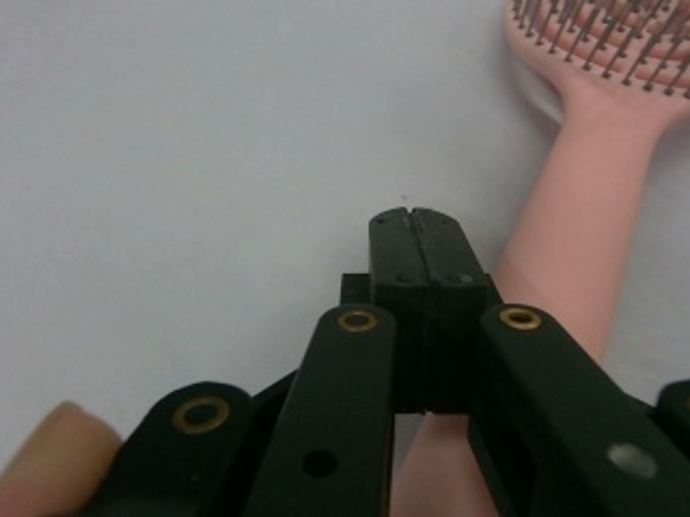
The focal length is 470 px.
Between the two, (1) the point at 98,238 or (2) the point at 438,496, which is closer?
(2) the point at 438,496

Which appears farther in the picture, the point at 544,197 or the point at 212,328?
the point at 212,328

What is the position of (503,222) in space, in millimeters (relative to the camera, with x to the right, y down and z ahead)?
(41, -9, 119)

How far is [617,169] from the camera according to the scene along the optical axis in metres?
0.10

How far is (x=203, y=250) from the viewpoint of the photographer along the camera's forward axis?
0.13 meters

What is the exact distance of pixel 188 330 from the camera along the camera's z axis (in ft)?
0.39

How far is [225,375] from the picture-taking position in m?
0.11

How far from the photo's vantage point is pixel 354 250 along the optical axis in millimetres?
121

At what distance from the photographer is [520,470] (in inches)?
2.57

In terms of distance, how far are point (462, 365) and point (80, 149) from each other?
125mm

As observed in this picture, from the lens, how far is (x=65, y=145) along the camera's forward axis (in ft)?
0.47

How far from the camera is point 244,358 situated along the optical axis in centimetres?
11.5

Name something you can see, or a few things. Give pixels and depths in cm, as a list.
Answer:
- hairbrush (576, 216): 9.3 cm

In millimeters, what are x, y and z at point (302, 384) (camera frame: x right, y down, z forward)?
(-5, 16, 61)

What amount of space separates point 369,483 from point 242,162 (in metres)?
0.11

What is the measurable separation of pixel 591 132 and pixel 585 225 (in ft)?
0.08

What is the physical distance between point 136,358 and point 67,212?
0.05 meters

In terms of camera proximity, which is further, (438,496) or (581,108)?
(581,108)
